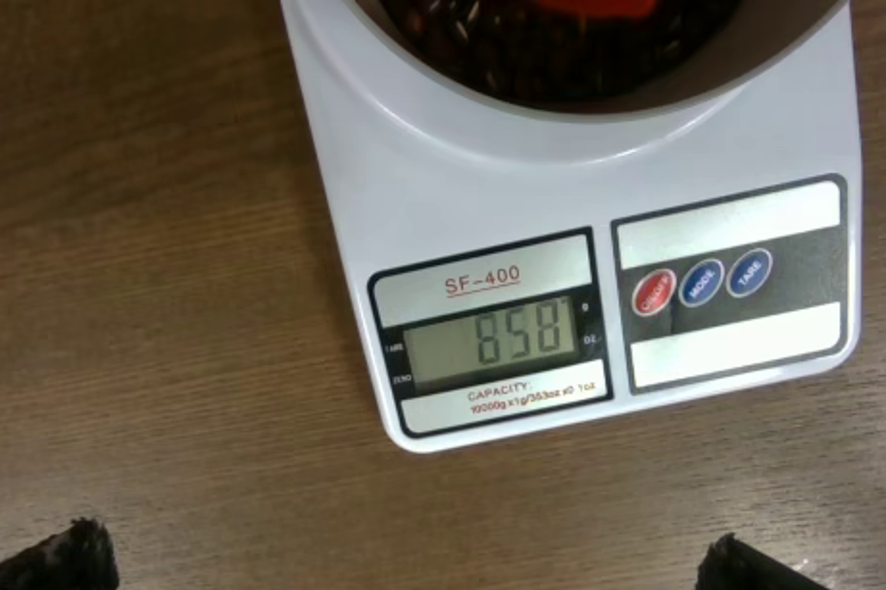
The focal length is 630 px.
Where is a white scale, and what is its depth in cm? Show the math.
Position in the image: (602, 260)
Edge pixels: (335, 225), (860, 225)
Size in the image = 860 - 335 = 525 px
Actual size: about 15.5 cm
Depth = focal length * actual size / size in the image = 630 * 15.5 / 525 = 18.6 cm
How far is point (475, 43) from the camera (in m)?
0.188
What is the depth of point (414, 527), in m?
0.225
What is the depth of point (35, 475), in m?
0.225
